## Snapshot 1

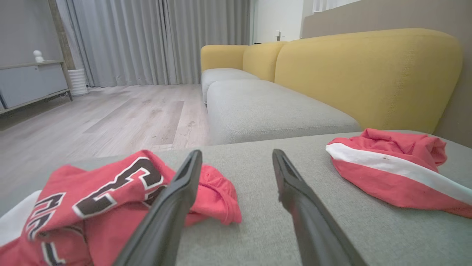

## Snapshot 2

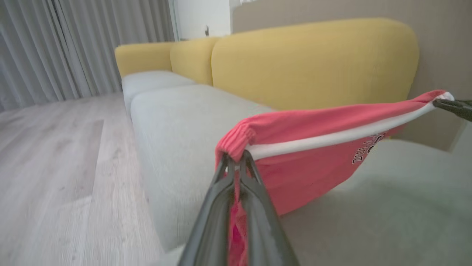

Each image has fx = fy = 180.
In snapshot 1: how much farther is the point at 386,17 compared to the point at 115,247 The point at 386,17 is 753 mm farther back.
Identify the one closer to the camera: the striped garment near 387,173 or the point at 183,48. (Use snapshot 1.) The striped garment near 387,173 is the nearer one.
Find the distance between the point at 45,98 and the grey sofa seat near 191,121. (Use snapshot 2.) Best guess: 3134 mm.
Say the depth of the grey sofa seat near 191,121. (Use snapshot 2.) Maybe 639 mm.
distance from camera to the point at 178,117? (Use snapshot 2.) That's 683 mm.
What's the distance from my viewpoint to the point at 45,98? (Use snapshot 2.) That's 2405 mm.
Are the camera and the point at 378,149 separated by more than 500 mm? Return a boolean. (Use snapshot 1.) False
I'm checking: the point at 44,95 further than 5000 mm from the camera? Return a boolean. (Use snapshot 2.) False
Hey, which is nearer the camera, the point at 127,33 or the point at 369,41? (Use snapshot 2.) The nearer one is the point at 369,41.
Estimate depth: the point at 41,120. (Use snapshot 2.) Close to 1815 mm.
